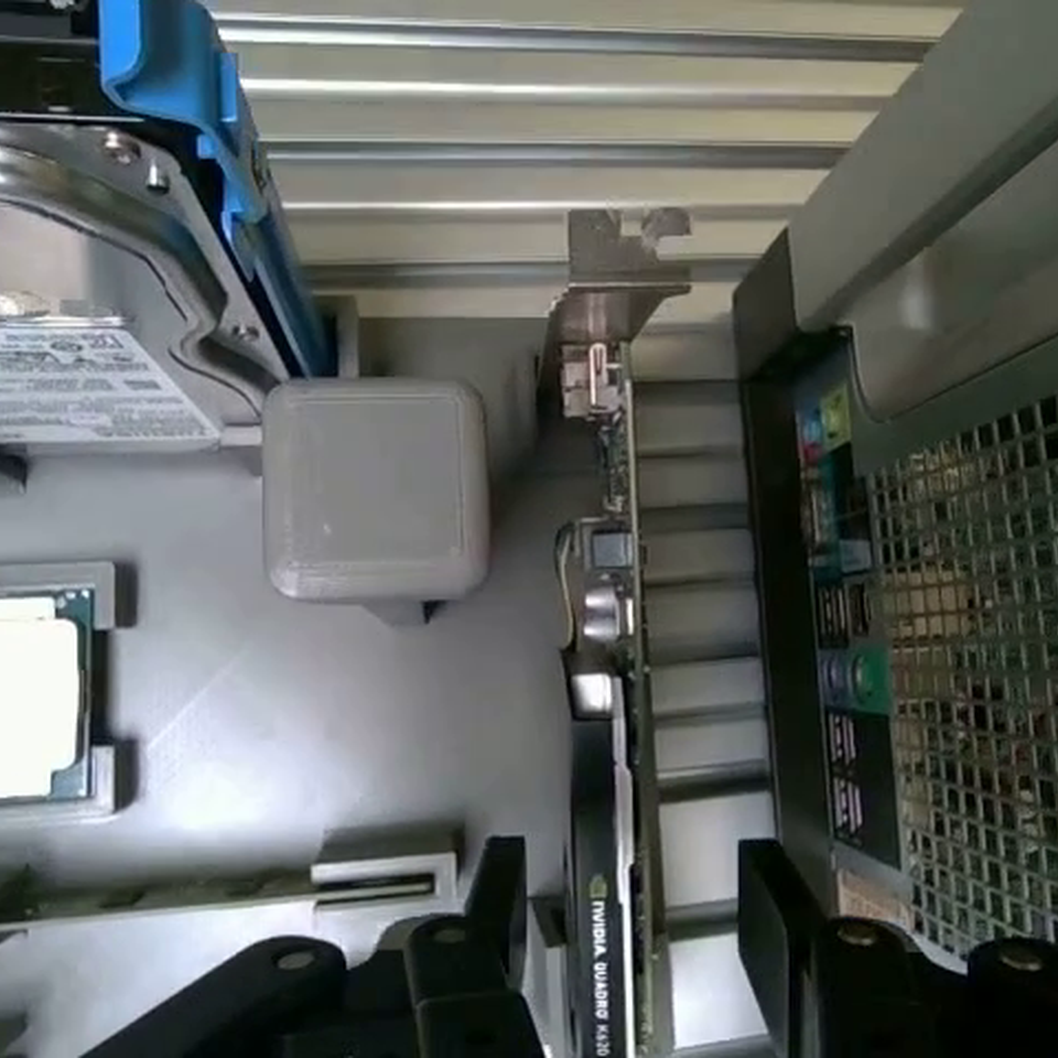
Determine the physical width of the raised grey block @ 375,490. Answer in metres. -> 0.029 m
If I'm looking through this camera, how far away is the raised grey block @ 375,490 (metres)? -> 0.110 m
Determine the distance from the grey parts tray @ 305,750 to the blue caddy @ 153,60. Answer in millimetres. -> 180 mm
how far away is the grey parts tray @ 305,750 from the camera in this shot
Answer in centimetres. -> 23.7 cm
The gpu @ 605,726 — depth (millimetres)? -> 169 mm
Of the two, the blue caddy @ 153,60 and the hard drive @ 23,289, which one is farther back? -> The hard drive
